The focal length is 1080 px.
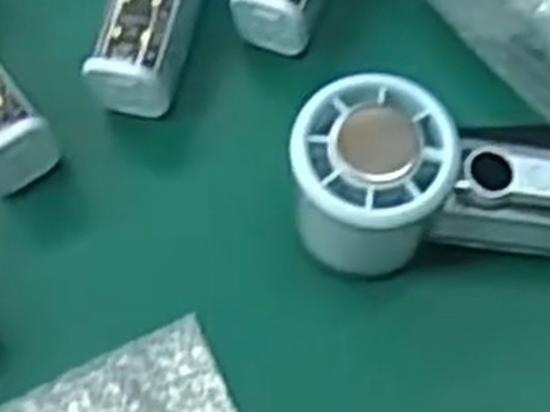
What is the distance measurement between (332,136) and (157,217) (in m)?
0.12

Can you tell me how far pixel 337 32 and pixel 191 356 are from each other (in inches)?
6.09

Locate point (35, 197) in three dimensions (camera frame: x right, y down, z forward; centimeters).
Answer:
(-9.7, -0.4, 45.3)

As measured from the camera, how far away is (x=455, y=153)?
0.37 metres

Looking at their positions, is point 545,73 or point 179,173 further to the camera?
point 179,173

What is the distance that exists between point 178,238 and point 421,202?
13.4cm

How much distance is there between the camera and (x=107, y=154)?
1.511 feet

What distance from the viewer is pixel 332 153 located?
1.209 feet

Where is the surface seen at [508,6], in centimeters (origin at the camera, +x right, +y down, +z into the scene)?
(8.7, -7.5, 39.6)

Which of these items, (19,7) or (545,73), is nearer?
(545,73)

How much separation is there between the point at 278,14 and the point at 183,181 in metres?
0.09

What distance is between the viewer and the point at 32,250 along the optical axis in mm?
450

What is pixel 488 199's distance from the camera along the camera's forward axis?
14.64 inches

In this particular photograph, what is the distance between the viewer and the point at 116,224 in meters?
0.46

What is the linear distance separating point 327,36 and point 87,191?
120 millimetres

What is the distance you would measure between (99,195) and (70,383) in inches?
3.60

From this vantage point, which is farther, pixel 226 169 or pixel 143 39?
pixel 226 169

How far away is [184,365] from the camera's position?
15.63 inches

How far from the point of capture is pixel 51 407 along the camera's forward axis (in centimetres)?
39.5

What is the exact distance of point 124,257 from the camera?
0.46 m

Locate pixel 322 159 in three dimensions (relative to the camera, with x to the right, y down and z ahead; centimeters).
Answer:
(1.6, -1.6, 36.6)
